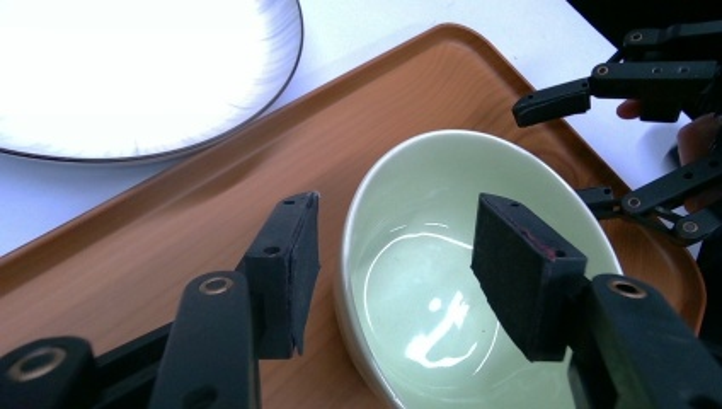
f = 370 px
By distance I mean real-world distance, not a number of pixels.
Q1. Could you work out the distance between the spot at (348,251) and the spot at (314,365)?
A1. As the crow flies, the spot at (348,251) to the spot at (314,365) is 89 millimeters.

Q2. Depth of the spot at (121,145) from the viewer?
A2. The scene depth at the spot at (121,145) is 160 millimeters.

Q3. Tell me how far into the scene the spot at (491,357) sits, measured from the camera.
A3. The estimated depth of the spot at (491,357) from the camera is 181 millimeters.

